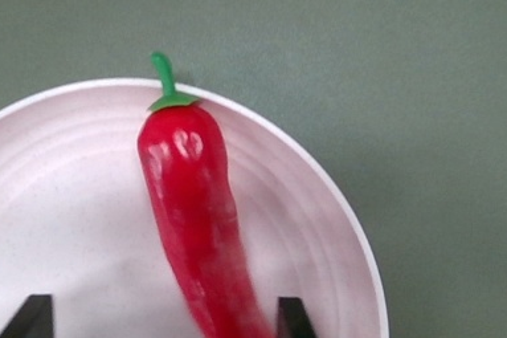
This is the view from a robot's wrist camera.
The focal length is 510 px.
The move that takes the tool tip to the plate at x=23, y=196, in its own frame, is 63 mm to the left, 27 mm up and 52 mm forward.
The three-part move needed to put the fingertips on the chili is 11 mm to the right, 20 mm up and 27 mm forward.
